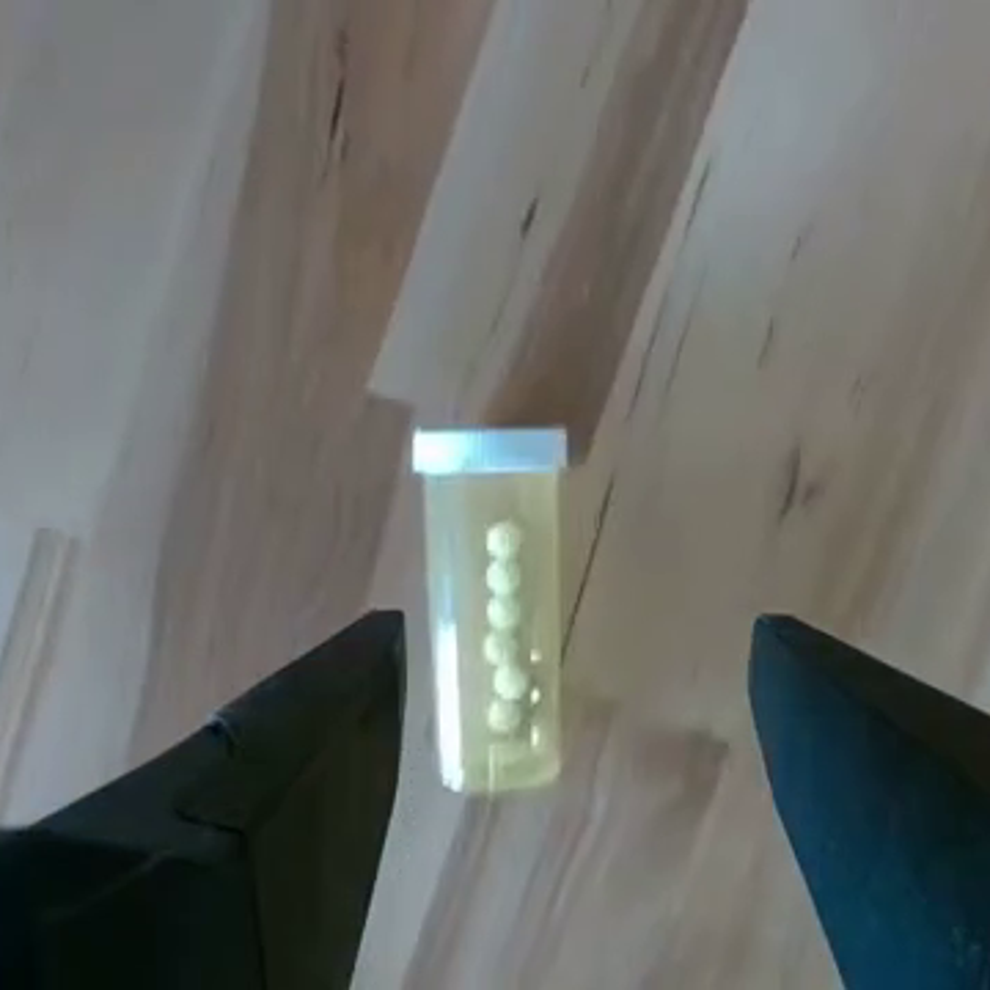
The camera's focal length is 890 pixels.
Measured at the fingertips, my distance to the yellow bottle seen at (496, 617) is 5 cm.
